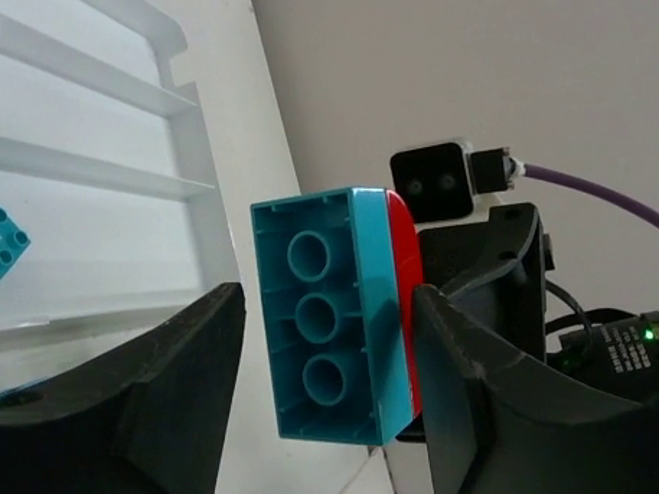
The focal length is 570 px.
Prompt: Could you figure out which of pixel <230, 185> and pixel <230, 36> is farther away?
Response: pixel <230, 36>

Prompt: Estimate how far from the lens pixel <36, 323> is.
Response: approx. 11.3 inches

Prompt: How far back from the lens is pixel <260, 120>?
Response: approx. 28.9 inches

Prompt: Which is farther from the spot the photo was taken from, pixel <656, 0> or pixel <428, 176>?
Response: pixel <656, 0>

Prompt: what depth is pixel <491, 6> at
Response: approx. 29.7 inches

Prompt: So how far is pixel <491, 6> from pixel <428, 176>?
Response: approx. 22.3 inches

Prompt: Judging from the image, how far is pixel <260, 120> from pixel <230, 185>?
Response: approx. 6.3 inches

